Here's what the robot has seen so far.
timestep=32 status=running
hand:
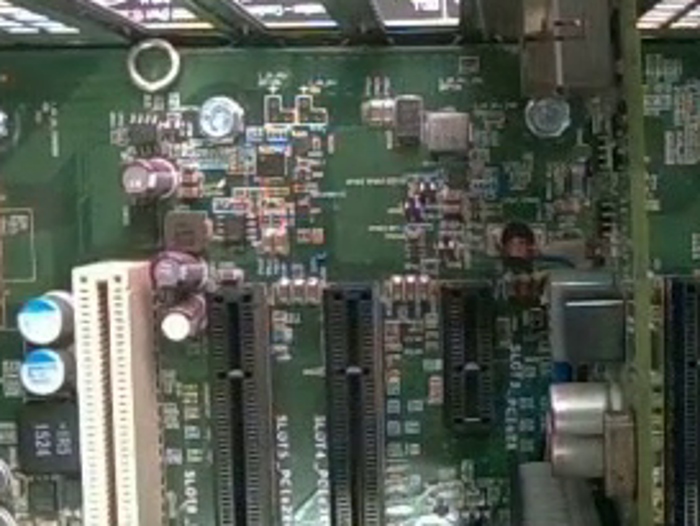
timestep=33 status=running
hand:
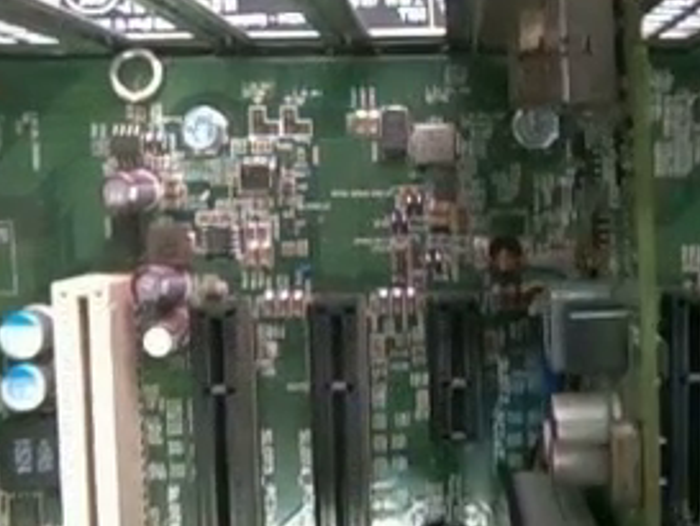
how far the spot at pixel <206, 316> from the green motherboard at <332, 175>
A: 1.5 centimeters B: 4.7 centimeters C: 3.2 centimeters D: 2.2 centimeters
C: 3.2 centimeters

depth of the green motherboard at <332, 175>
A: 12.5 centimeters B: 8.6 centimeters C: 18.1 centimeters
C: 18.1 centimeters

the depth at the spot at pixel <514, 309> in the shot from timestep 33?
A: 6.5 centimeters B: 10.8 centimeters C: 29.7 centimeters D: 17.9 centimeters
D: 17.9 centimeters

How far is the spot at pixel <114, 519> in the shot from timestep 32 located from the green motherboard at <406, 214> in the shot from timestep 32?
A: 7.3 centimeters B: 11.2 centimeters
A: 7.3 centimeters

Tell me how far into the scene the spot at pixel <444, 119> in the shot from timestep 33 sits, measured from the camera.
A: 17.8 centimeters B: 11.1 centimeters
A: 17.8 centimeters

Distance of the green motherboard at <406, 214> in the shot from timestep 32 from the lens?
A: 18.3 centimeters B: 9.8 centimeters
A: 18.3 centimeters

